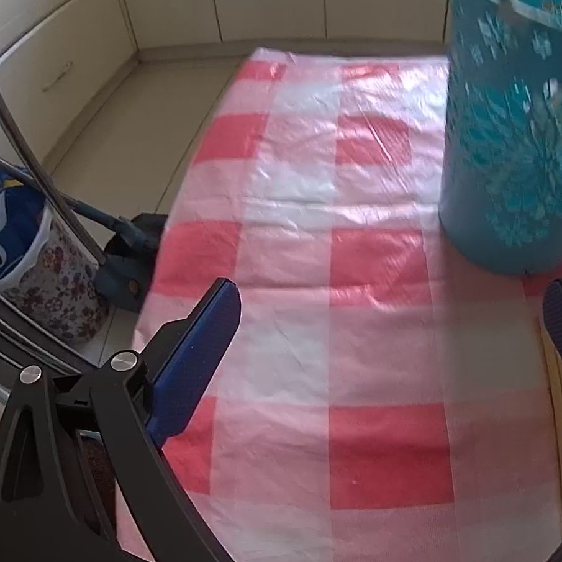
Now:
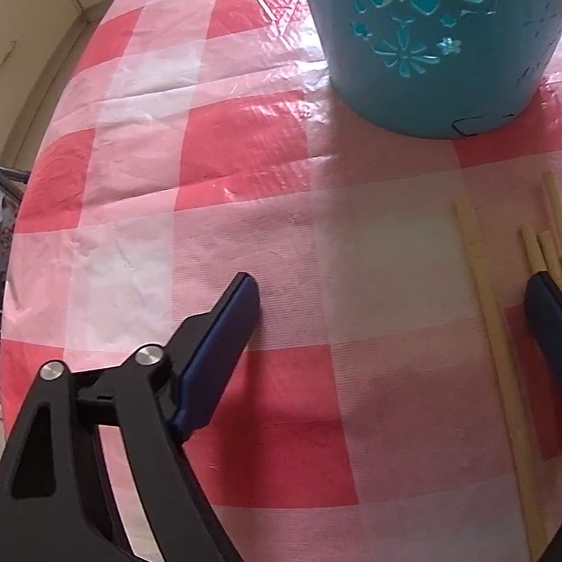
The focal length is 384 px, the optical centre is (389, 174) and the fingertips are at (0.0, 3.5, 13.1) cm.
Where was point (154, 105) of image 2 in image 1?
[298, 216]
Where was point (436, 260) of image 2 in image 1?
[510, 355]
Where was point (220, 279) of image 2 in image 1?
[368, 357]
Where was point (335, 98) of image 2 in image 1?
[443, 238]
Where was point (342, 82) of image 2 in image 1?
[455, 232]
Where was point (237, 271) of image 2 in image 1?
[382, 353]
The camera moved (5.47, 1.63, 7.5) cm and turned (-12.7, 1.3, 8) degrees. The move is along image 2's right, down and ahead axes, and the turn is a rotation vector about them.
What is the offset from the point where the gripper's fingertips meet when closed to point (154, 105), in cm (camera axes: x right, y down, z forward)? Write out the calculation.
In image 1: (298, 216)
Lens distortion: too large to triangulate
Estimated depth ≈ 16.4 cm
Right of the camera ≈ -11.7 cm
Down from the camera ≈ -3.4 cm
Offset = (right, down, depth) − fingertips = (-11.7, -3.4, 16.4) − (0.0, 3.5, 13.1) = (-11.7, -6.9, 3.3) cm
Between the fingers? no
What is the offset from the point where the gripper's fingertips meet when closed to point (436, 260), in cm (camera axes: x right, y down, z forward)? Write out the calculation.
In image 1: (510, 355)
Lens distortion: too large to triangulate
Estimated depth ≈ 12.5 cm
Right of the camera = (x − centre x) × depth ÷ focal length = (436 − 389) × 12.5 ÷ 384 = 1.5 cm
Down from the camera = (y − centre y) × depth ÷ focal length = (260 − 174) × 12.5 ÷ 384 = 2.8 cm
Offset = (right, down, depth) − fingertips = (1.5, 2.8, 12.5) − (0.0, 3.5, 13.1) = (1.5, -0.7, -0.6) cm
Between the fingers? yes
